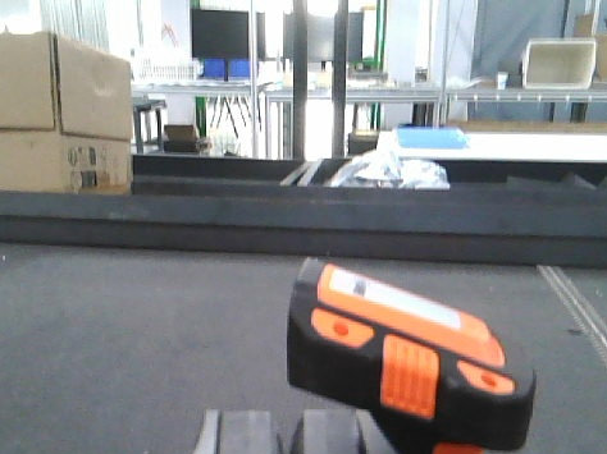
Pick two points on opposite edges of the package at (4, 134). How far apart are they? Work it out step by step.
True size ≈ 21.9 cm
Edge pixels: (4, 35), (4, 189)
Apparent size = 189 − 35 = 154 px
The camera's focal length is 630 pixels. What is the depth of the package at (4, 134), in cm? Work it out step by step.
Depth = focal length × true size ÷ apparent size = 630 × 21.9 ÷ 154 = 89.6 cm
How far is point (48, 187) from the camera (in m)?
0.951
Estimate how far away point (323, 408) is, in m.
0.514
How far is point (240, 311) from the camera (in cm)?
71.4
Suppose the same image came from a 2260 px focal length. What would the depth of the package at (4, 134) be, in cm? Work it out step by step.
Depth = focal length × true size ÷ apparent size = 2260 × 21.9 ÷ 154 = 321.4 cm
